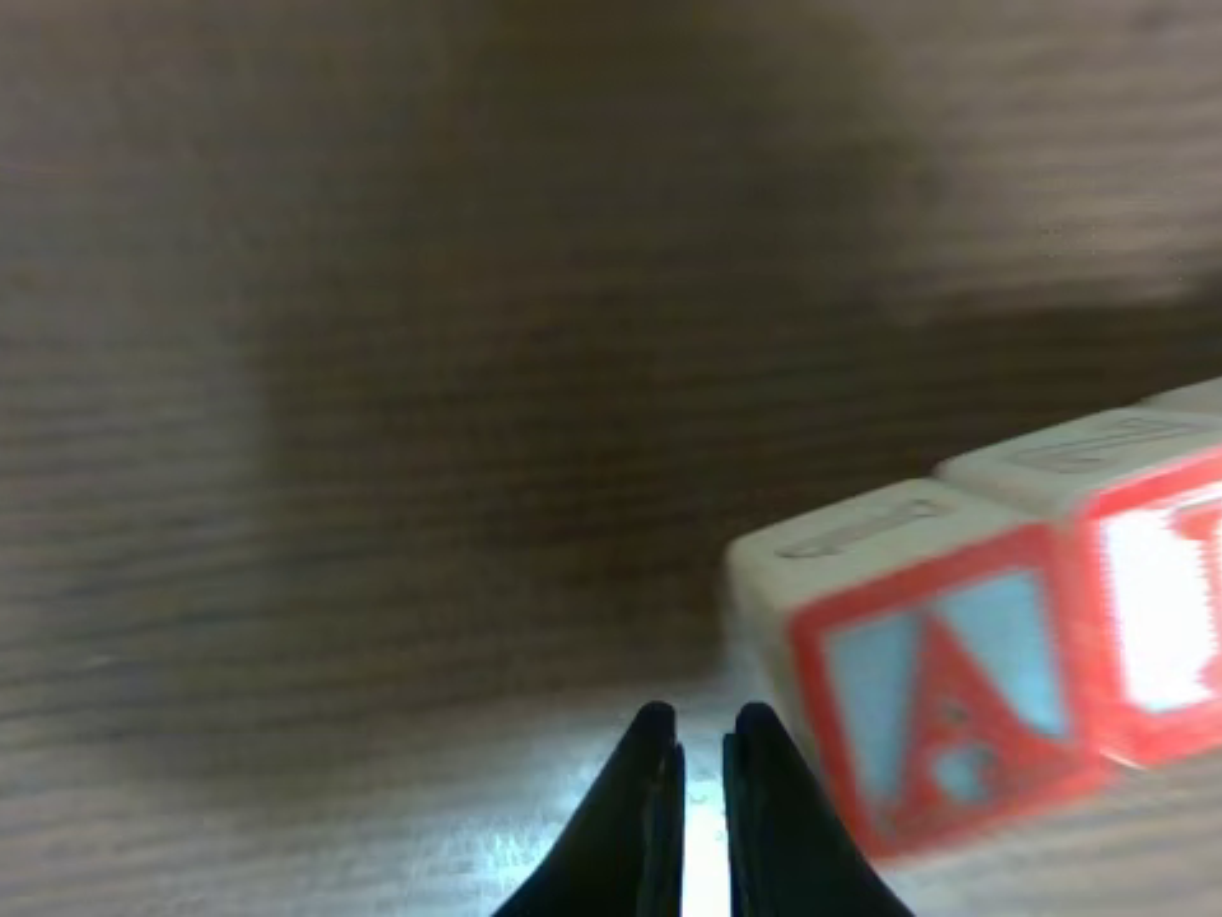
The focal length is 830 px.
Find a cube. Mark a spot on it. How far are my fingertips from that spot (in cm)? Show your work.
Where the fingertips would meet: at (691, 753), depth ≈ 9.5 cm
Cube: at (899, 589), depth ≈ 8.2 cm
Ahead = object depth - fingertip depth = 8.2 - 9.5 = -1.3 cm
Right of the fingertips ≈ 2.1 cm
Down from the fingertips ≈ -2.1 cm
Straight-line distance = √(ahead² + right² + down²) = √((-1.3)² + 2.1² + (-2.1)²) = 3.2 cm
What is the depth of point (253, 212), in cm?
9.5
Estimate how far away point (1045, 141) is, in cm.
10.9
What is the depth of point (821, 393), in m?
0.108
